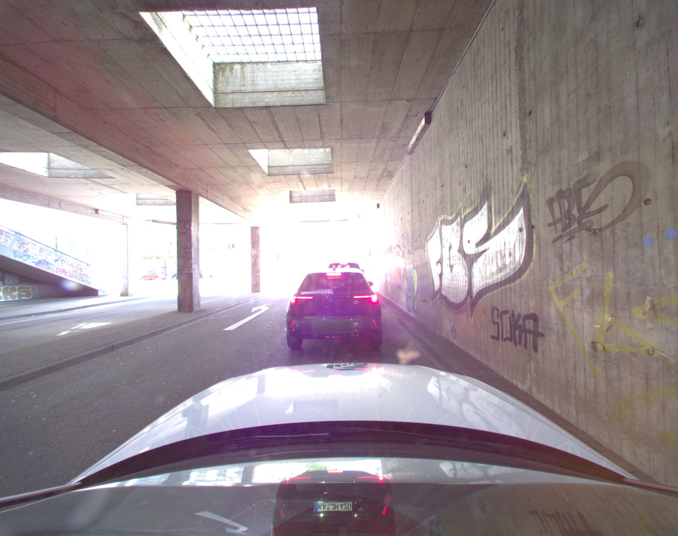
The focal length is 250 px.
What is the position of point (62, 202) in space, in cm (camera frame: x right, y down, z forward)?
(-1336, -301, 1203)

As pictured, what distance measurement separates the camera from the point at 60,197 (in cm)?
1134

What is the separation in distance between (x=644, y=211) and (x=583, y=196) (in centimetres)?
47

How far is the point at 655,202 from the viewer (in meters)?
1.67

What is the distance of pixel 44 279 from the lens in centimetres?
1376

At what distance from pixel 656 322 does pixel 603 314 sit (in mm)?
328

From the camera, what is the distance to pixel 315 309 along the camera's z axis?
4.37 meters

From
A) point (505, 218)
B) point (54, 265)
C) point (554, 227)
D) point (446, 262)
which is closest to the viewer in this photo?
point (554, 227)

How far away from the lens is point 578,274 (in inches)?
87.2

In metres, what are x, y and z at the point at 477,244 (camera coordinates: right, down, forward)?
(2.02, -0.33, 3.82)

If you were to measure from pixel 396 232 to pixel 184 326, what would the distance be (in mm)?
7379

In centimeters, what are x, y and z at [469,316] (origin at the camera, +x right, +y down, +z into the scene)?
(204, 79, 410)

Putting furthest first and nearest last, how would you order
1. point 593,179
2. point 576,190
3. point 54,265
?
point 54,265 → point 576,190 → point 593,179

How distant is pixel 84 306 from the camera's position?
12.0 meters

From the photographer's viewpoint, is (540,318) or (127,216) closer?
(540,318)

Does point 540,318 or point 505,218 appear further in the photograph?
point 505,218

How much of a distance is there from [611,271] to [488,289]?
1673mm

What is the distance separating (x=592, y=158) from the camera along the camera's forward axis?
2.07 meters

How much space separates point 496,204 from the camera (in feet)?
11.0

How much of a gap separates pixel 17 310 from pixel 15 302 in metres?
2.74

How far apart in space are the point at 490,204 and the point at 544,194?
92cm

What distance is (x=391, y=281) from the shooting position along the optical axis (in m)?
10.7
